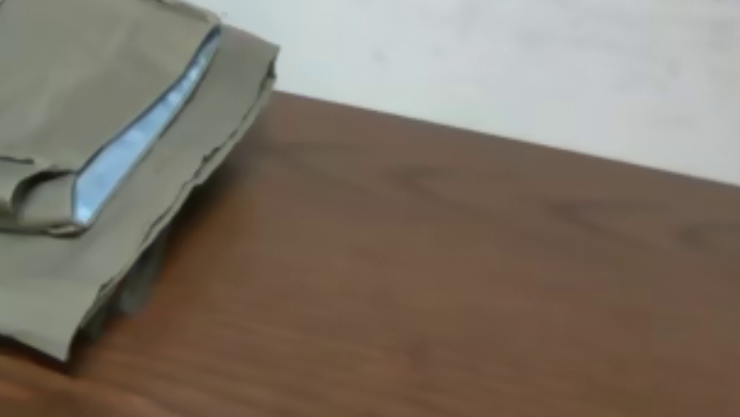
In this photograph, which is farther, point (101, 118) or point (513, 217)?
point (513, 217)

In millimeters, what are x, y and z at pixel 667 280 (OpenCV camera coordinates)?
(181, 44, 491)

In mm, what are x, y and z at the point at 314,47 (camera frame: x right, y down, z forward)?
(-41, -118, 588)

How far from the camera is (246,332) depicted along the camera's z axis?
36.4 centimetres

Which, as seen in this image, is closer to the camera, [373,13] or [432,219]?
[432,219]

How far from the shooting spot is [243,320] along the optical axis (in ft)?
1.222

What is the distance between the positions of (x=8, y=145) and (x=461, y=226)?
26.4 centimetres

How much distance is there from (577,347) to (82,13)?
0.322 m

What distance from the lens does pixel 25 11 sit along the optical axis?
428 millimetres

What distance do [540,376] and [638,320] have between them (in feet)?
0.299

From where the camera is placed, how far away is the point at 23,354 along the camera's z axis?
32.1 cm

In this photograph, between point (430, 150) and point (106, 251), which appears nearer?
point (106, 251)

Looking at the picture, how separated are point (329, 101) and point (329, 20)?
0.203ft

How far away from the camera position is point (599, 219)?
21.29 inches

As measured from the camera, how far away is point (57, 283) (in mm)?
300

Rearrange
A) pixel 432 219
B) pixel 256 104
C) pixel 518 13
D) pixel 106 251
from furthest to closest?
pixel 518 13 > pixel 432 219 > pixel 256 104 > pixel 106 251

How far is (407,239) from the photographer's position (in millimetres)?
465

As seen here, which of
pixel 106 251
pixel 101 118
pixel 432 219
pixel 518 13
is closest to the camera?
pixel 106 251

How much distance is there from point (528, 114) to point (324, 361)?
0.321 metres

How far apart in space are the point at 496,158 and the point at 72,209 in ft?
1.126

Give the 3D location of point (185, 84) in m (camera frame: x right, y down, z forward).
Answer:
(-0.096, -0.063, 0.408)

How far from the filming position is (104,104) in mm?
382

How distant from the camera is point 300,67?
0.596 metres
